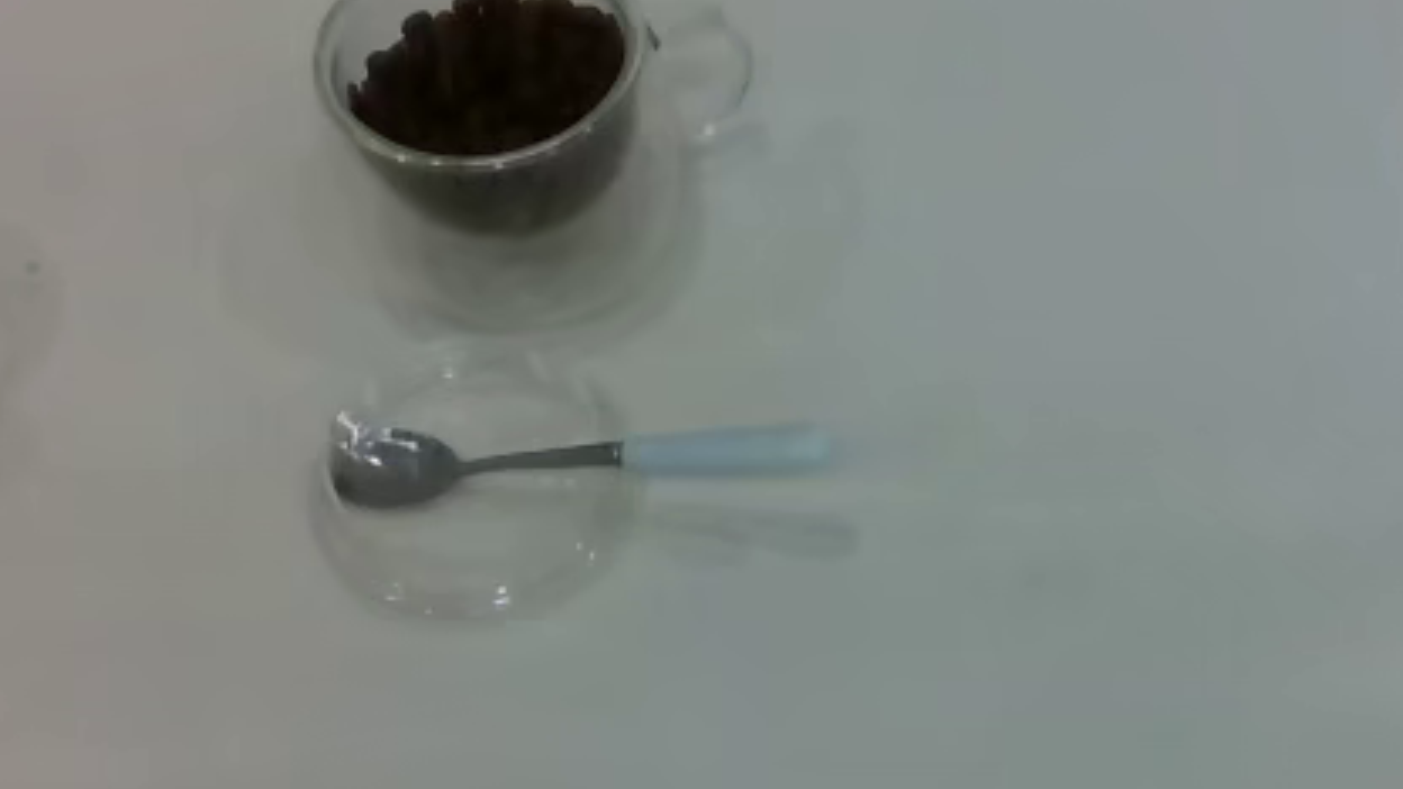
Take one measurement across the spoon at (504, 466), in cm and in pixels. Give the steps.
Actual size ≈ 13.3 cm
Edge pixels: (332, 465), (821, 468)
Size in pixels = √((821 - 332)² + (468 - 465)²) = 489 px
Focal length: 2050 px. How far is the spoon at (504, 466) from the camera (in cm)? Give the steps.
Distance = focal length × actual size / size in pixels = 2050 × 13.3 / 489 = 55.8 cm
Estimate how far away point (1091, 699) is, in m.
0.528
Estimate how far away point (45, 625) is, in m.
0.543
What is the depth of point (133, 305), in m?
0.601
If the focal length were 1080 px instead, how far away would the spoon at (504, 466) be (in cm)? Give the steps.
Distance = focal length × actual size / size in pixels = 1080 × 13.3 / 489 = 29.4 cm
